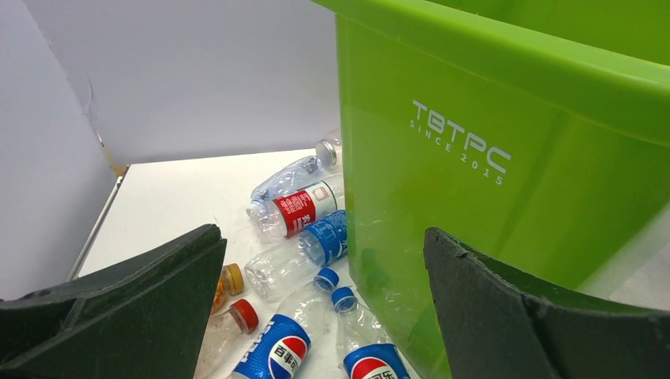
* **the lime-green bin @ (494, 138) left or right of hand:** Right.
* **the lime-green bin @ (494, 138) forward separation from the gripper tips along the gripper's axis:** 5 cm.
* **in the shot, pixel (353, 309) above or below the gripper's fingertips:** Below.
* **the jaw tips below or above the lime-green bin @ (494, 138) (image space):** Below.
